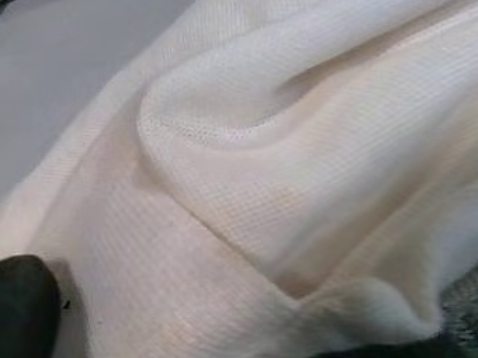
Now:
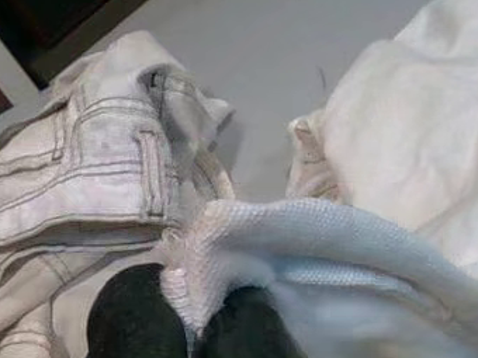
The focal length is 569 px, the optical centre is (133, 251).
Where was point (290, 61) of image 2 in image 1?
out of view
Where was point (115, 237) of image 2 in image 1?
out of view
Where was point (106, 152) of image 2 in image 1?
out of view
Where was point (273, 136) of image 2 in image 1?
out of view
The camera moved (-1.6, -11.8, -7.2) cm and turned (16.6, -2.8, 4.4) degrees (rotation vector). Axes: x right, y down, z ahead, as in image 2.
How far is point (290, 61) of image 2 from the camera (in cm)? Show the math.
Match in image 1: out of view, so can't triangulate
Depth by eye: about 49.4 cm
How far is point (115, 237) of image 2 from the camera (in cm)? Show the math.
Match in image 1: out of view, so can't triangulate
Depth by eye: about 35.0 cm
